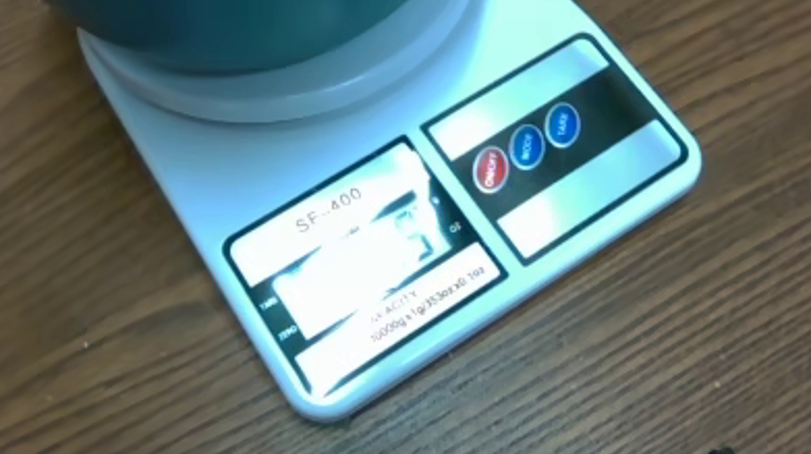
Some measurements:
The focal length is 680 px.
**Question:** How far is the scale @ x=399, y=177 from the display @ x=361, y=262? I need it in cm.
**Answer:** 3

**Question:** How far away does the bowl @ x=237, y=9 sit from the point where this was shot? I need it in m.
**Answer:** 0.16

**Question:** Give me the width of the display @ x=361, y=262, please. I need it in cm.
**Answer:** 7

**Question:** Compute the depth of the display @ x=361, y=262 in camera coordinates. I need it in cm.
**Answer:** 20

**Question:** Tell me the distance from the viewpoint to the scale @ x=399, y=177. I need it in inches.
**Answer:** 8

